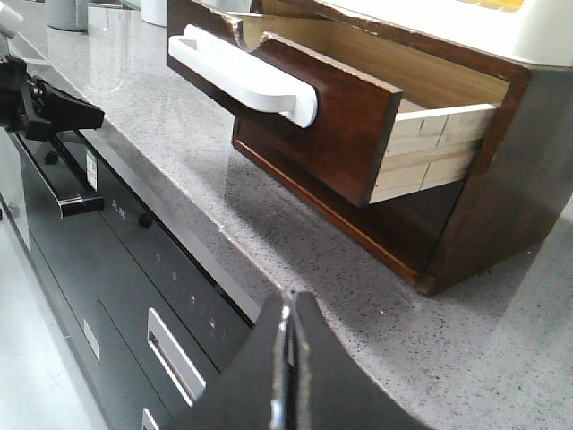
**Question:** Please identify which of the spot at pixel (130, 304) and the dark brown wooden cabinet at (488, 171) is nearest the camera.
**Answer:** The dark brown wooden cabinet at (488, 171).

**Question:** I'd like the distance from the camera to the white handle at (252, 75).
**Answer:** 32.9 centimeters.

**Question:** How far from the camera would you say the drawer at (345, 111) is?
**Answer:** 27.5 centimeters.

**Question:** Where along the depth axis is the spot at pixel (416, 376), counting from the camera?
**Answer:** 32.0 centimeters.

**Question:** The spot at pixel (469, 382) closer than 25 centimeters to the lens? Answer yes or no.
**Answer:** No.

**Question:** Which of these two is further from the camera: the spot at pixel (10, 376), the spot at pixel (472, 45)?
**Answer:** The spot at pixel (10, 376).

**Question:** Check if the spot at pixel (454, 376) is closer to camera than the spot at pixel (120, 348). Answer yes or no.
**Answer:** Yes.

